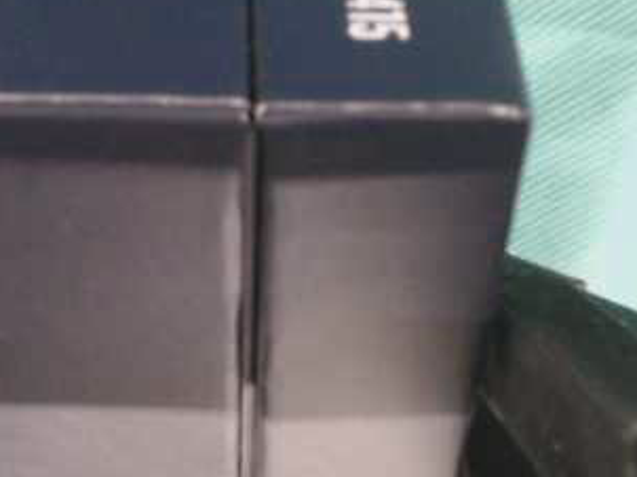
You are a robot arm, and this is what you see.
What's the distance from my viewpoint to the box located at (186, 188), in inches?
4
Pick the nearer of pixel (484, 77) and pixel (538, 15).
pixel (484, 77)
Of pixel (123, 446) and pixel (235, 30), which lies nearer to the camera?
pixel (235, 30)
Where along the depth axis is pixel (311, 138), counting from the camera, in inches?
4
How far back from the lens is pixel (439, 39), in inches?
4
